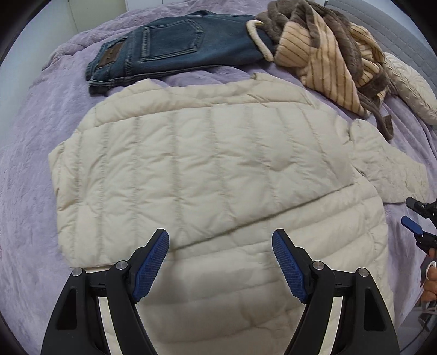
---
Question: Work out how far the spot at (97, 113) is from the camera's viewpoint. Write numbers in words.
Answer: seventeen centimetres

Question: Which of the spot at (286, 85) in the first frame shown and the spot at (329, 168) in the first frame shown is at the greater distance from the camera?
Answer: the spot at (286, 85) in the first frame shown

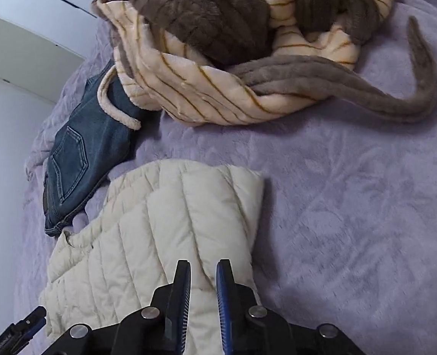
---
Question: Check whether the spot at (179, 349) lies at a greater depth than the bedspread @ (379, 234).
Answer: no

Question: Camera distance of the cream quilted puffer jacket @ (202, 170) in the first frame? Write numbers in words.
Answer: fifteen centimetres

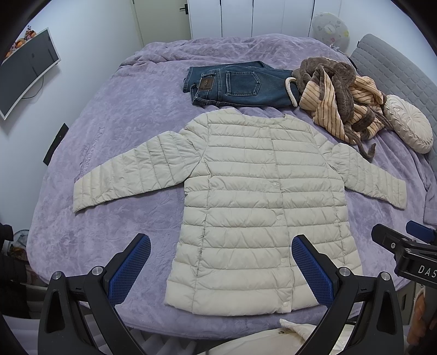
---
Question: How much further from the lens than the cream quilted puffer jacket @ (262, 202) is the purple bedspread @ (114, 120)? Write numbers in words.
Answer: eighteen centimetres

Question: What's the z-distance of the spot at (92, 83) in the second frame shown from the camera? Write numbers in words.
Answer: forty-two centimetres

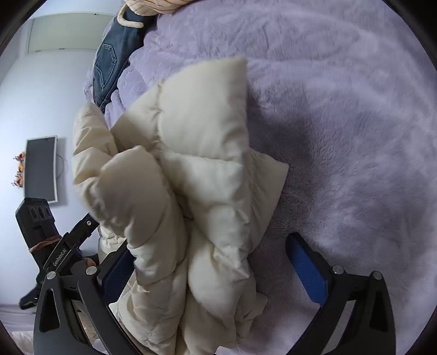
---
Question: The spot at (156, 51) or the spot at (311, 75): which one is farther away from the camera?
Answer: the spot at (156, 51)

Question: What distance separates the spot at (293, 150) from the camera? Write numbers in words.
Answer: ten centimetres

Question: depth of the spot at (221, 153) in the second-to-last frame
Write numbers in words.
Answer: forty-two centimetres

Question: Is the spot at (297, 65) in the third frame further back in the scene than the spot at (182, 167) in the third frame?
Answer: yes

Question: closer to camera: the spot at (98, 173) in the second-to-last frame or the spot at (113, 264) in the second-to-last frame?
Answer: the spot at (113, 264) in the second-to-last frame

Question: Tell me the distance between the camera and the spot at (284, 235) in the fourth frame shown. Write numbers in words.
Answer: eleven centimetres

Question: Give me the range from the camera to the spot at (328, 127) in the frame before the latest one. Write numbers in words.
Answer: forty-eight centimetres

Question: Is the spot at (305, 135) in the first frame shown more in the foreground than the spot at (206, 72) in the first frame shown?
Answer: yes

